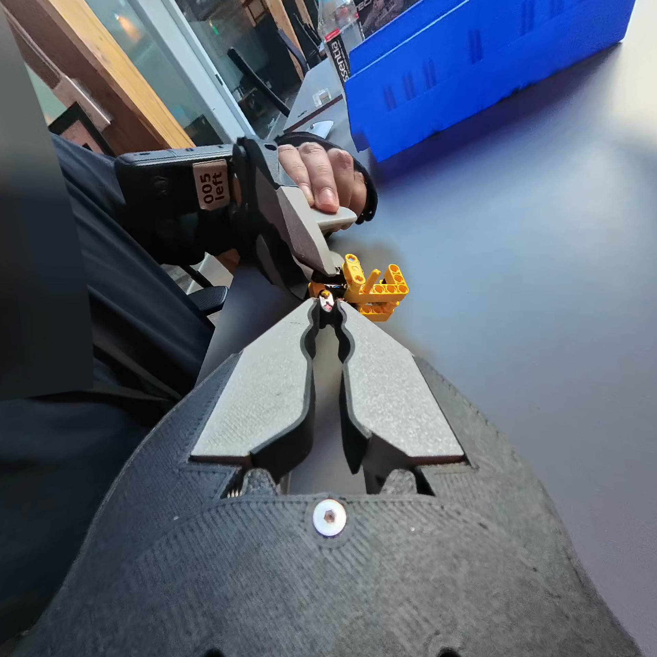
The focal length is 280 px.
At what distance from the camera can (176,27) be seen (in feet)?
11.613

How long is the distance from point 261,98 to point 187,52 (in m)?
1.377

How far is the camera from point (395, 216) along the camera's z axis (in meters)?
0.293

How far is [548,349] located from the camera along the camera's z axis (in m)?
0.148

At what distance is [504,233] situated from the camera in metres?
0.209

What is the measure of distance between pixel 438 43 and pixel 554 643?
429 millimetres

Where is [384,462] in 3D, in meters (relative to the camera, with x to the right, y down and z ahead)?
(0.014, 0.033, 0.067)

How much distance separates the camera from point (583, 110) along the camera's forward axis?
0.250 metres

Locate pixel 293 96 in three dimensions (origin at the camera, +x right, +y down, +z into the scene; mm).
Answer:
(-555, -3636, 4323)

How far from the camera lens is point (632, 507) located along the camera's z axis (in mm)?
103

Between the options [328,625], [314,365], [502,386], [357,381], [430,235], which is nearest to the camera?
[328,625]

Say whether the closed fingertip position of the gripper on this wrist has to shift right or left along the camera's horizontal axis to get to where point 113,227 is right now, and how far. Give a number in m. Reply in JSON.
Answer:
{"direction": "left", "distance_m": 0.249}

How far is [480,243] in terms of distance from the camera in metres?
0.215

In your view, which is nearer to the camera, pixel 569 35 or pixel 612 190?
pixel 612 190

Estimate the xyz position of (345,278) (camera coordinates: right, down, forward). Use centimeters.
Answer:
(0.9, -2.8, 15.4)

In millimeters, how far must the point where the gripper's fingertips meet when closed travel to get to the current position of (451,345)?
86

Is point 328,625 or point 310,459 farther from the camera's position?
point 310,459

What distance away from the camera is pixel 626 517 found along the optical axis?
102 mm

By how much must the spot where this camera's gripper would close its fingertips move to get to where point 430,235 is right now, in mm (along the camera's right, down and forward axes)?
(93, -70, 96)

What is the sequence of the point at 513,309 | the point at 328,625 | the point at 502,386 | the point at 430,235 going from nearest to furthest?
1. the point at 328,625
2. the point at 502,386
3. the point at 513,309
4. the point at 430,235

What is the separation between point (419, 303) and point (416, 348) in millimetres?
41

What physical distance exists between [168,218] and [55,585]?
287 millimetres

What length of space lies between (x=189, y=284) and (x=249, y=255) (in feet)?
7.655

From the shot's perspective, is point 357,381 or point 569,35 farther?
point 569,35

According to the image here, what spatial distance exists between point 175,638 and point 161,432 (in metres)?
0.041

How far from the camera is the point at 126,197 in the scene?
0.195 m

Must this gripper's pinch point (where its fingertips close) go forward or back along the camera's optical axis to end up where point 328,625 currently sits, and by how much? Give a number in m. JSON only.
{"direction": "back", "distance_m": 0.114}
